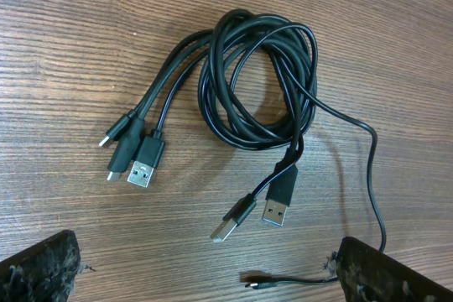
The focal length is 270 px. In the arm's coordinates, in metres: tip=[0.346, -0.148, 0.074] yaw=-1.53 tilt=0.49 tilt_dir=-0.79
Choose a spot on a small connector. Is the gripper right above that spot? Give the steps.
Small connector: pixel (147, 158)
Going straight down, the gripper lands at: (161, 186)
Error right in the picture ≈ -0.009 m
Error up in the picture ≈ 0.020 m
Picture right, in the arm's axes = (cos(yaw), sin(yaw)) = (cos(-1.53), sin(-1.53)) = (0.041, -0.999)
Picture up, in the arm's axes = (-sin(yaw), cos(yaw)) = (0.999, 0.041)
Move = error right * picture right + error up * picture up = -0.009 * (0.041, -0.999) + 0.020 * (0.999, 0.041) = (0.020, 0.010) m
Goal = tip + move = (0.346, -0.148) + (0.020, 0.010) = (0.366, -0.138) m
Length of the move = sqrt(0.020^2 + 0.010^2) = 0.022 m
Lined up (within 0.02 m)? 0.022 >= 0.02, so no
